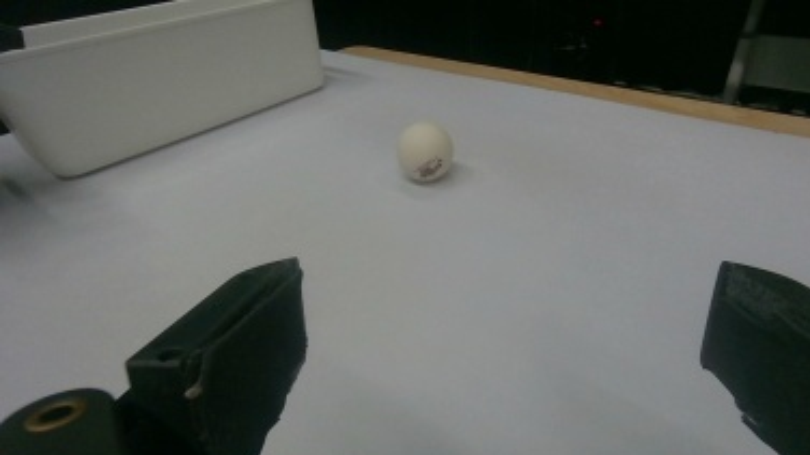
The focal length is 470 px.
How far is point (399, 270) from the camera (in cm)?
25.8
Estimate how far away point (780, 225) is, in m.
0.270
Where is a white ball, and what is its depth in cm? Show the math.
Pixel: (427, 145)
Endpoints: (425, 123), (425, 182)
Size in pixels = 182 − 123 = 59 px
True size ≈ 3.9 cm
Depth = focal length × true size / size in pixels = 470 × 3.9 / 59 = 31.1 cm
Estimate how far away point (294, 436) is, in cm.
18.2
